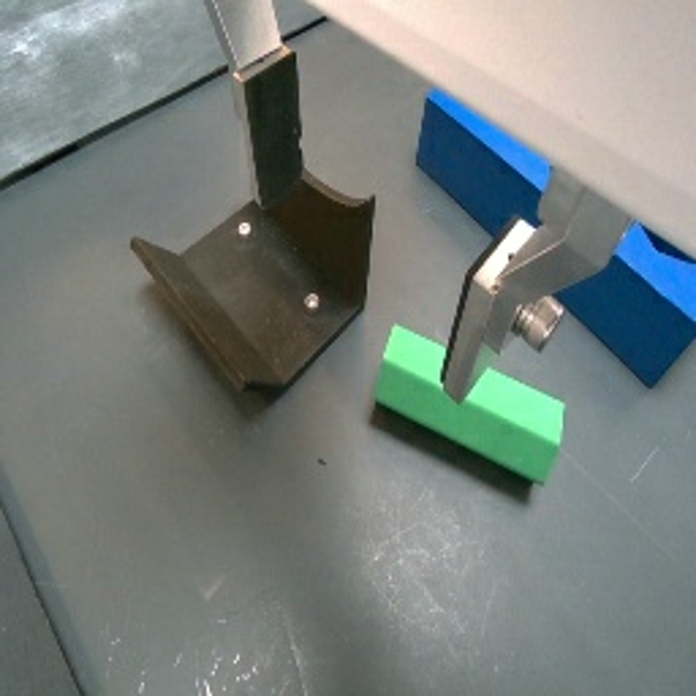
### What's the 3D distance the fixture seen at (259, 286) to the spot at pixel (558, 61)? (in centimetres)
25.6 cm

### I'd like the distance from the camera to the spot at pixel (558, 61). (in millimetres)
62 mm

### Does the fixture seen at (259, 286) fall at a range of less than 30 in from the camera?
yes

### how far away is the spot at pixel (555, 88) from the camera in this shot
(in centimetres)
6.3 cm

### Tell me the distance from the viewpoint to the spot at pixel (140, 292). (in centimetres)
30.5 cm

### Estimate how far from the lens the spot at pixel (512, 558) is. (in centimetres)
22.9 cm

